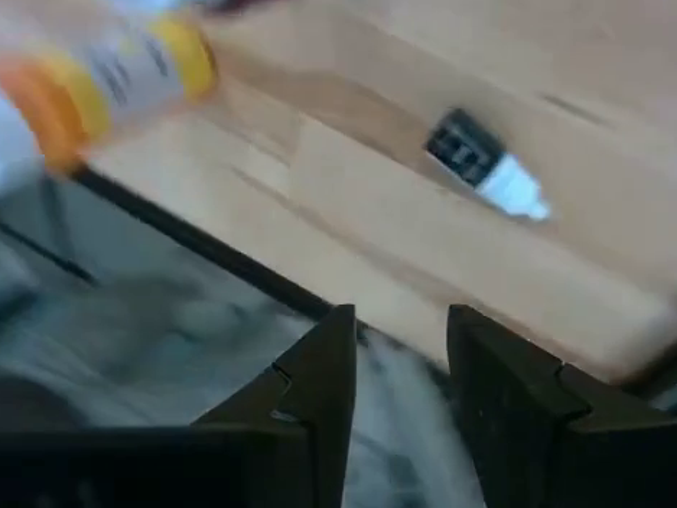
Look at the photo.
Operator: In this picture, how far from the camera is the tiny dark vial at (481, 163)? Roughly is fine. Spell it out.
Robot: Fifteen centimetres.
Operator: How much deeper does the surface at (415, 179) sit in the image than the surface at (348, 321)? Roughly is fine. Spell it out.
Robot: Nine centimetres.
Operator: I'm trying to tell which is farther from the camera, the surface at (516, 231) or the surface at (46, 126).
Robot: The surface at (516, 231).
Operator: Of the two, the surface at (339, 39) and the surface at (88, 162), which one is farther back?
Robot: The surface at (88, 162).
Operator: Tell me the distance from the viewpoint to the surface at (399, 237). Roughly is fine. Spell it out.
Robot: Twenty-one centimetres.
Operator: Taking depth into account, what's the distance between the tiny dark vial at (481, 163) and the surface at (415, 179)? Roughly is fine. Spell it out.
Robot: Four centimetres.
